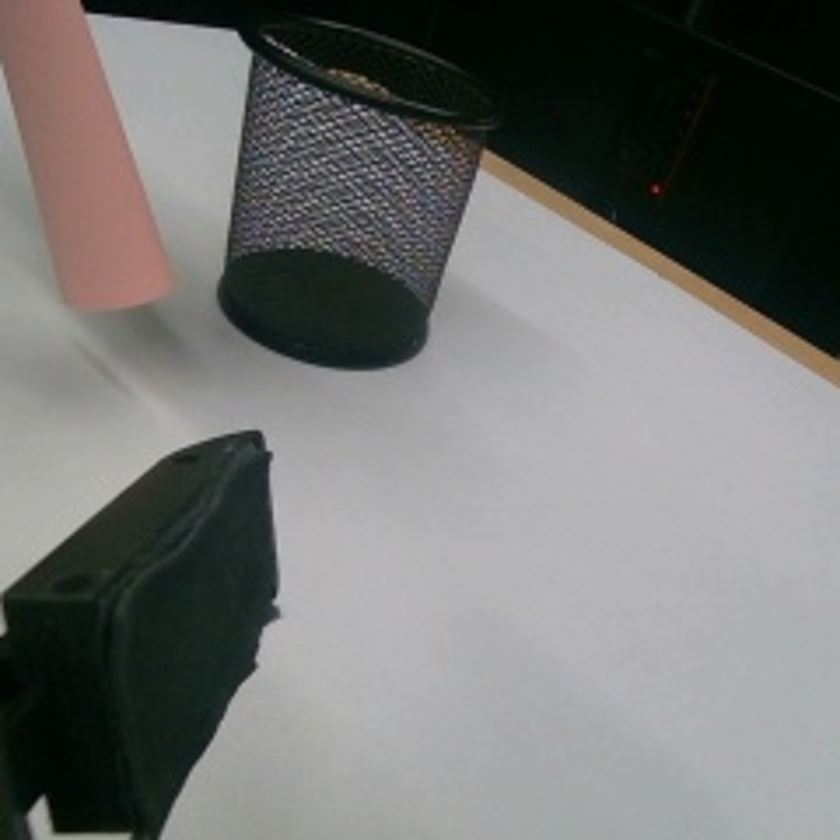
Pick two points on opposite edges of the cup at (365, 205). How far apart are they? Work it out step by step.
Physical span ≈ 7.5 cm
Edges: (241, 165), (454, 234)
Span in the image = √((454 - 241)² + (234 - 165)²) = 224 px
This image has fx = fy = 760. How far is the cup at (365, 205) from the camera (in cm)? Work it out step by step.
Distance from the camera = focal length · physical span / span in the image = 760 · 7.5 / 224 = 25.4 cm
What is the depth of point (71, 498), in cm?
19.5
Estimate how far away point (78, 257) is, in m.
0.208
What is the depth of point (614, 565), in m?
0.244
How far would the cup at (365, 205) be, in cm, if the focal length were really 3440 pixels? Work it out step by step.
Distance from the camera = focal length · physical span / span in the image = 3440 · 7.5 / 224 = 115.2 cm
